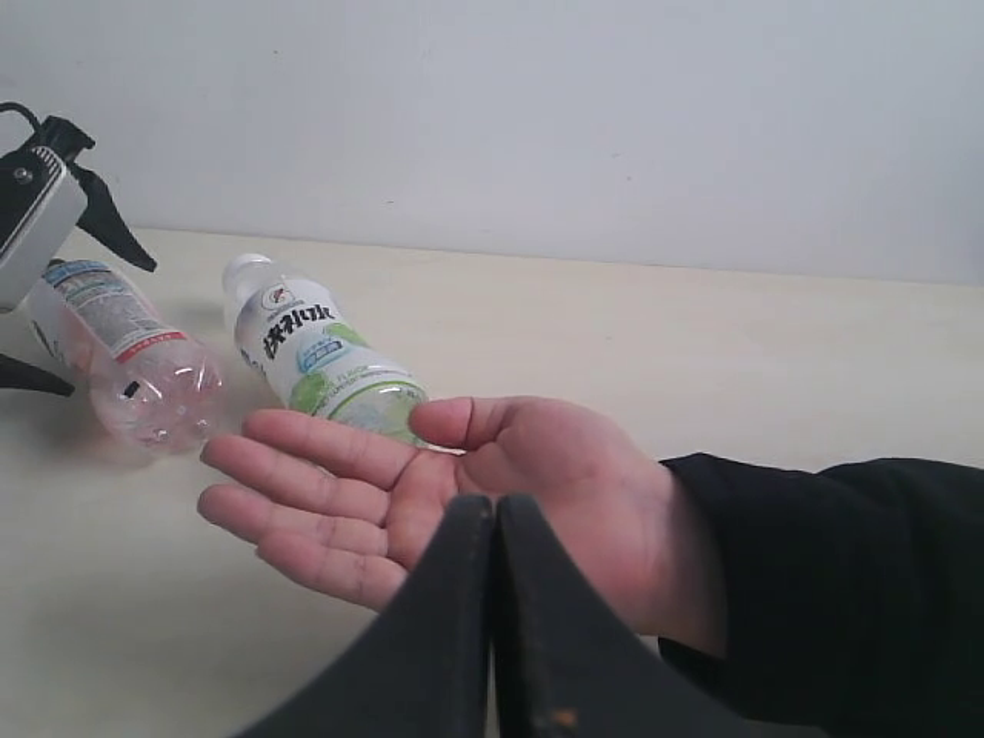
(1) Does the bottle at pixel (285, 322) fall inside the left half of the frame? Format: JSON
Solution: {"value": "yes"}
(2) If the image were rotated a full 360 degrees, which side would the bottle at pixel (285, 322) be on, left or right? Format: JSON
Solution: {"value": "left"}
